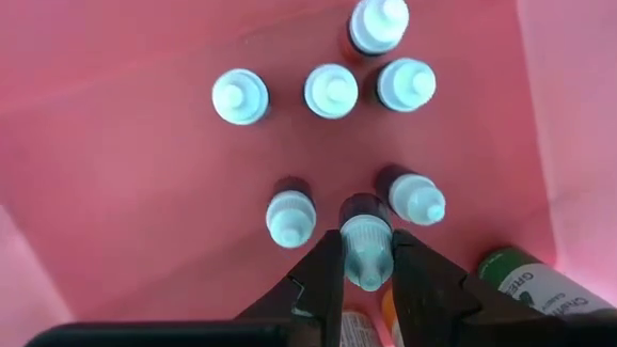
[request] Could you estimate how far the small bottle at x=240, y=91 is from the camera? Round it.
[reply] About 10 cm.
